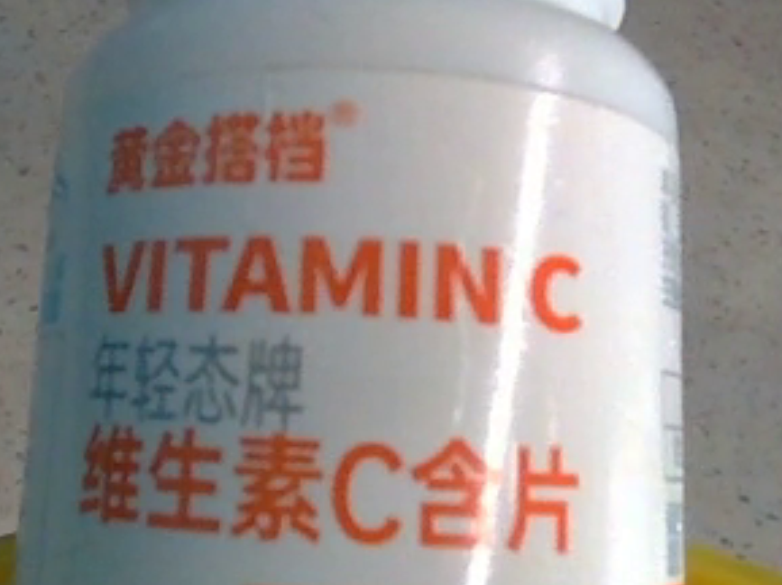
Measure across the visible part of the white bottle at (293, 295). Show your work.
True size ≈ 3.9 cm
Edge pixels: (41, 295), (680, 295)
Size in the image = 680 - 41 = 639 px
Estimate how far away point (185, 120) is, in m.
0.06
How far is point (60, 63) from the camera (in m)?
0.39
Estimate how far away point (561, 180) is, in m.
0.06
